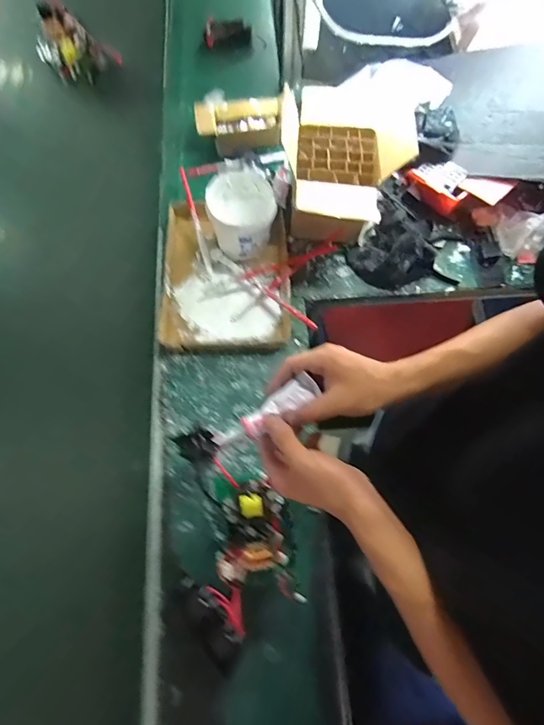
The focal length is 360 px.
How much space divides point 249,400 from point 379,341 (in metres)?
0.562

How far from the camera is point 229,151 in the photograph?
0.814 meters

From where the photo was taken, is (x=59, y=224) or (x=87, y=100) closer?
(x=87, y=100)

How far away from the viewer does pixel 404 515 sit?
1.141 feet

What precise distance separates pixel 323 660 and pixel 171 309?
2.048ft

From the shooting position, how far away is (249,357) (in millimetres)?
676

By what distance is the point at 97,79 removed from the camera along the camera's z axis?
2.860ft

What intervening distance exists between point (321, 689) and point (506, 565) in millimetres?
393

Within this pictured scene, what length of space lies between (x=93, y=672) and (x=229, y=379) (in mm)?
563

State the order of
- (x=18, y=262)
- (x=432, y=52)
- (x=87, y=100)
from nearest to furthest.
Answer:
(x=432, y=52), (x=87, y=100), (x=18, y=262)

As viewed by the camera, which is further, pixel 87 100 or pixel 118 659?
pixel 87 100

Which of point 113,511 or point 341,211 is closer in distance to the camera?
point 341,211

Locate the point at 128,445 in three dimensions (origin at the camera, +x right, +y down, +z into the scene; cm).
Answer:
(-41.6, 24.1, 104.7)

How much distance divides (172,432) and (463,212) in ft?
2.344

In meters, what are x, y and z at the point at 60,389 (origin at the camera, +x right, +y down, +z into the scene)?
(-0.597, 0.075, 1.017)

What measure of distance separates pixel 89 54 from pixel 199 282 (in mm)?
703

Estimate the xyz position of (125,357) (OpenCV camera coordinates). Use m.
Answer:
(-0.452, -0.016, 1.114)

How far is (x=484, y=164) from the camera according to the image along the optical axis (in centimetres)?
69.9

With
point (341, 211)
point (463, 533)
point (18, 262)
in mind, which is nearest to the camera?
point (463, 533)

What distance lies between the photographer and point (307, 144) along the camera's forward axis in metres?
0.668

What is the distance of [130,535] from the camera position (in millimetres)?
893

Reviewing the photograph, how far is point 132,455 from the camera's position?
1.033 metres

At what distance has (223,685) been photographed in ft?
1.699
